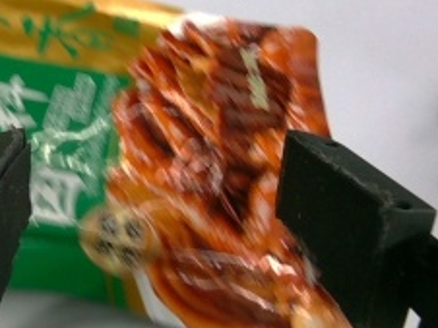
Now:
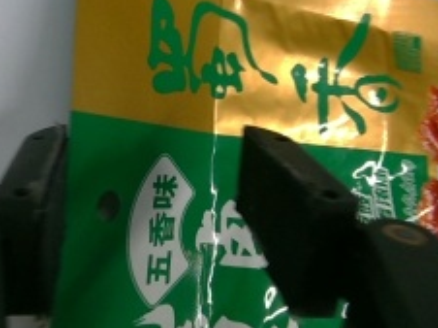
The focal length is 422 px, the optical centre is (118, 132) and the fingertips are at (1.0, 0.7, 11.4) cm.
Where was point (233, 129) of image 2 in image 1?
out of view
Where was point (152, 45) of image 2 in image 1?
out of view
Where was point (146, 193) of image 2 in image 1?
out of view
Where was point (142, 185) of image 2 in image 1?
out of view
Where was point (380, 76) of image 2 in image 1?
[97, 33]
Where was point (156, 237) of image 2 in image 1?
out of view
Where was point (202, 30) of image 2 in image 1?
out of view
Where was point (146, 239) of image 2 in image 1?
out of view
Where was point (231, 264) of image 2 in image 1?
out of view
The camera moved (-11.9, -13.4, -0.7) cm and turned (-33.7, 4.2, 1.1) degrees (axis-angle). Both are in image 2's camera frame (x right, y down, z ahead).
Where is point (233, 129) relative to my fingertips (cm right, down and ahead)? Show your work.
In image 1: out of view, so can't triangulate
Depth by eye: about 13.5 cm
Right of the camera = (x - centre x) * depth / focal length = (233 - 118) * 13.5 / 422 = 3.7 cm
Down from the camera = (y - centre y) * depth / focal length = (129 - 132) * 13.5 / 422 = -0.1 cm
Offset = (right, down, depth) - fingertips = (3.7, -0.1, 13.5) - (1.0, 0.7, 11.4) = (2.7, -0.8, 2.1) cm
Between the fingers? no
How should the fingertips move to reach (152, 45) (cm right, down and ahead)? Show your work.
In image 1: out of view, so can't triangulate
Depth by eye: about 12.3 cm
Right of the camera = (x - centre x) * depth / focal length = (152 - 118) * 12.3 / 422 = 1.0 cm
Down from the camera = (y - centre y) * depth / focal length = (45 - 132) * 12.3 / 422 = -2.5 cm
Offset = (right, down, depth) - fingertips = (1.0, -2.5, 12.3) - (1.0, 0.7, 11.4) = (0.0, -3.2, 0.9) cm
Between the fingers? no
